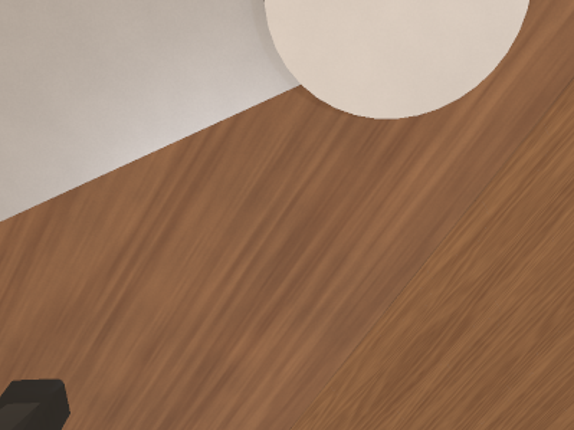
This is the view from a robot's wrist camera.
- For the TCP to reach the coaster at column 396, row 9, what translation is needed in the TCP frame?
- 1.5 cm right; 4.4 cm up; 17.9 cm forward.
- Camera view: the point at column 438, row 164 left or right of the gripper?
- Right.
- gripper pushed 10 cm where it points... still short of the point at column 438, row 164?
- Yes.
